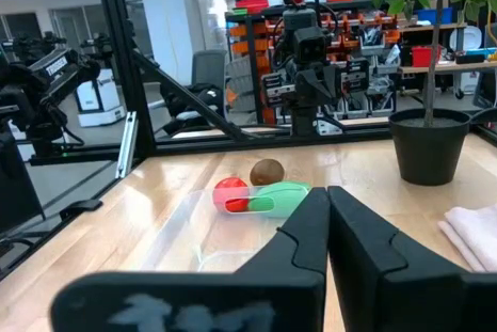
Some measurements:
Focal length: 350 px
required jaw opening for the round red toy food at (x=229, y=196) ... 5.1 centimetres
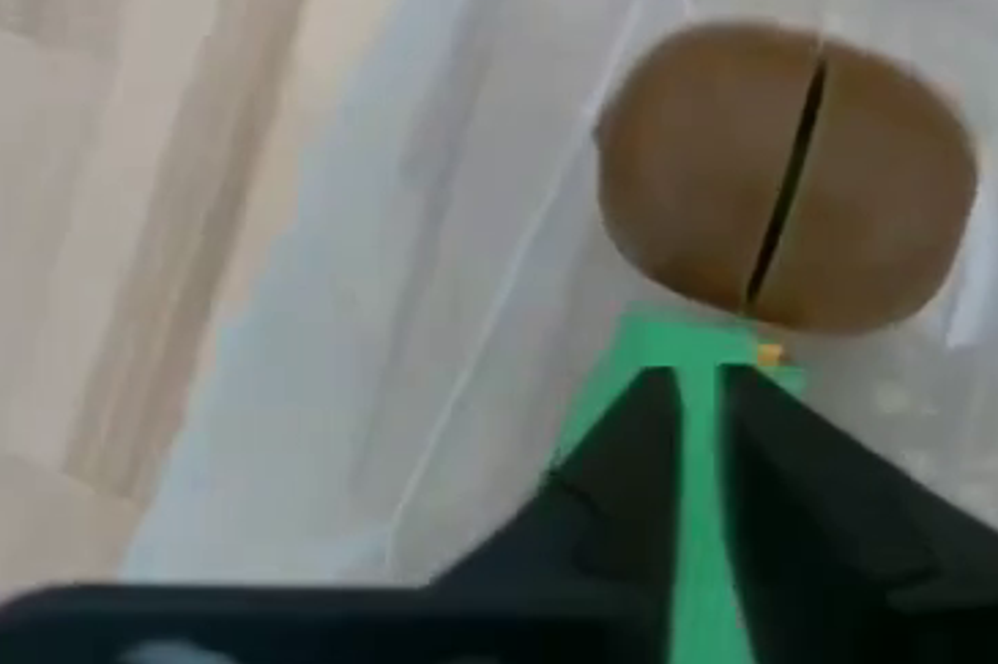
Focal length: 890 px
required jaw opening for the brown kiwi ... 6.2 centimetres
